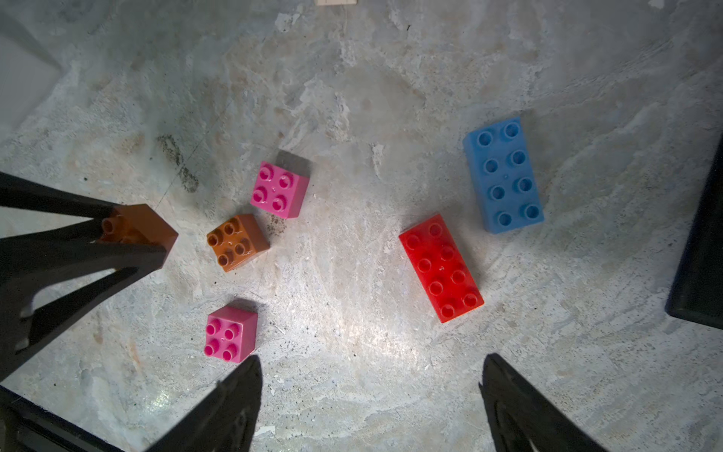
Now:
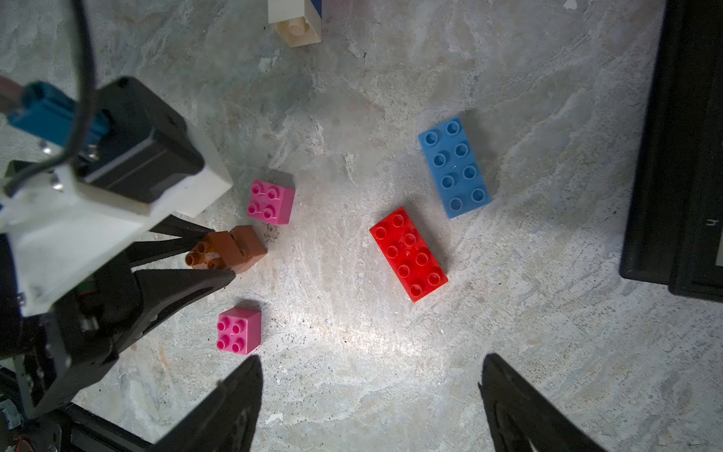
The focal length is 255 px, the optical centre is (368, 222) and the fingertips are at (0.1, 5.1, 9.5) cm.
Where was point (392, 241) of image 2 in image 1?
[426, 253]
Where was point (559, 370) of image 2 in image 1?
[586, 405]
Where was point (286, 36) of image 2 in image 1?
out of view
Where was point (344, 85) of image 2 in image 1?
[379, 61]
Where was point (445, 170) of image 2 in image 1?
[496, 179]
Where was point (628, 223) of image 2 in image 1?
[683, 257]
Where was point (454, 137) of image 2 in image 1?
[512, 141]
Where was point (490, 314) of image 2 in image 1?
[520, 340]
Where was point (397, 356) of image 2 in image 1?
[412, 376]
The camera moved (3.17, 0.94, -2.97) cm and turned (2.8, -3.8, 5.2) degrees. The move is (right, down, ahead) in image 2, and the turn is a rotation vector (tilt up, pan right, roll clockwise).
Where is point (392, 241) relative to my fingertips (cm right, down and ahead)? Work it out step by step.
Match in image 1: (426, 253)
Lens distortion: small
Without the rotation = (426, 253) rotated by (-2.8, 3.8, -5.2) degrees = (448, 260)
Disparity in x = 448 − 392 = 56 px
Pixels from centre = 448 − 368 = 80 px
Depth = (focal length × move right − pixels from centre × move ahead) / disparity = (255 × 3.17 − 80 × (-2.97)) / 56 = (808.35 − (-237.6)) / 56 = 1045.95 / 56 = 18.7 cm
Right of the camera = (x − centre x) × depth / focal length = (392 − 368) × 18.7 / 255 = 1.8 cm
Down from the camera = (y − centre y) × depth / focal length = (241 − 222) × 18.7 / 255 = 1.4 cm
From the fingertips = (right, down, depth) − fingertips = (1.8, 1.4, 18.7) − (0.1, 5.1, 9.5) = (1.7, -3.7, 9.2) cm
Is that point where the fingertips would close? no
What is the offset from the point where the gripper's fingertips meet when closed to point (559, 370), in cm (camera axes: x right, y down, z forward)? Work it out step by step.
Match in image 1: (586, 405)
Lens distortion: small
Without the rotation = (586, 405) rotated by (-2.8, 3.8, -5.2) degrees = (645, 414)
Disparity in x = 645 − 559 = 86 px
Pixels from centre = 645 − 368 = 277 px
Depth = (focal length × move right − pixels from centre × move ahead) / disparity = (255 × 3.17 − 277 × (-2.97)) / 86 = (808.35 − (-822.69)) / 86 = 1631.04 / 86 = 19.0 cm
Right of the camera ≈ 14.2 cm
Down from the camera ≈ 10.4 cm
From the fingertips = (right, down, depth) − fingertips = (14.2, 10.4, 19.0) − (0.1, 5.1, 9.5) = (14.1, 5.3, 9.5) cm
Is that point where the fingertips would close? no
